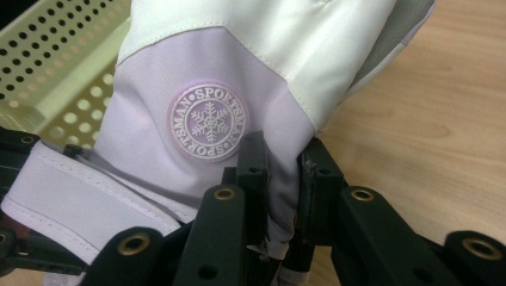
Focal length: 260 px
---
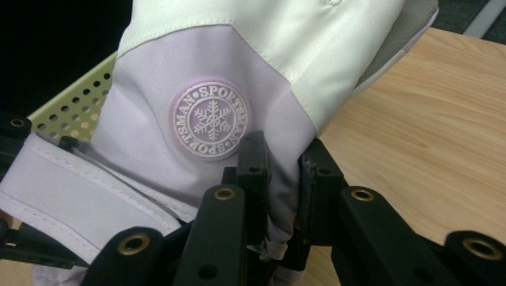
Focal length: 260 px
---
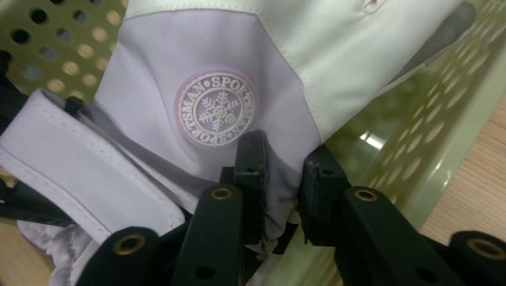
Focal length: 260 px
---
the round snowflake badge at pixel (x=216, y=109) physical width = 26 mm
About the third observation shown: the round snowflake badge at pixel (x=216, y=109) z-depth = 88 mm
